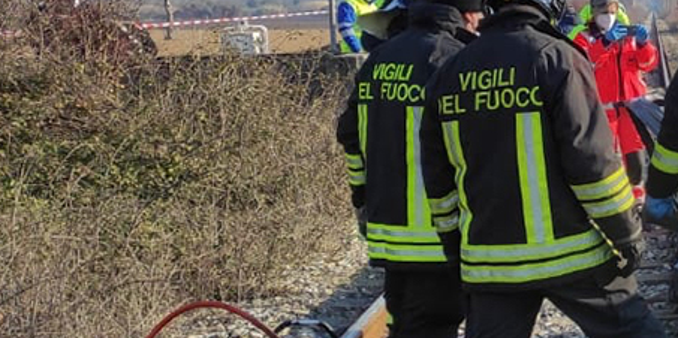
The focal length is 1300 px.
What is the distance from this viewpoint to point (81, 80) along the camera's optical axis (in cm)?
1033

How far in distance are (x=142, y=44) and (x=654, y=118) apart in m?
4.82

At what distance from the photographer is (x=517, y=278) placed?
456cm

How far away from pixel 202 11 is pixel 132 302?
70.1m

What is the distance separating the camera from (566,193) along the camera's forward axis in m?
4.55

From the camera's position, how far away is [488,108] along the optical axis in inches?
179

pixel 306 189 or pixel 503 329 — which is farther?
pixel 306 189

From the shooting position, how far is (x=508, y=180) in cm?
454

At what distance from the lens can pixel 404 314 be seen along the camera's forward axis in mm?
5251

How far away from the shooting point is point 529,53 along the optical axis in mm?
4495

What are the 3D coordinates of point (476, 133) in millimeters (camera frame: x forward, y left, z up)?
(4592, -485, 125)

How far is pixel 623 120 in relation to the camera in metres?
10.4

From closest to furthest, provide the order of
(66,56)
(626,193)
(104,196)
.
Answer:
1. (626,193)
2. (104,196)
3. (66,56)

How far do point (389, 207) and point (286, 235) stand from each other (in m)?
4.88

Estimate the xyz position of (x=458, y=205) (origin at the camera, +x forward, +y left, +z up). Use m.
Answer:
(4.85, -0.45, -0.14)

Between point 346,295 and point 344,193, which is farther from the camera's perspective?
point 344,193

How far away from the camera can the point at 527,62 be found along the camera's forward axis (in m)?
4.49

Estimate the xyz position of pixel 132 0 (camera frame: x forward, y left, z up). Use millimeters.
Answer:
(12433, 1902, 1558)

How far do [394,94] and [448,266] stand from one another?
0.71m

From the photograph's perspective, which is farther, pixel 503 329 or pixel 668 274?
pixel 668 274

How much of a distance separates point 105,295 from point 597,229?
12.4ft

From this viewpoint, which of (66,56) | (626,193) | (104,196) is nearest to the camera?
(626,193)

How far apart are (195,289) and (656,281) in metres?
3.16
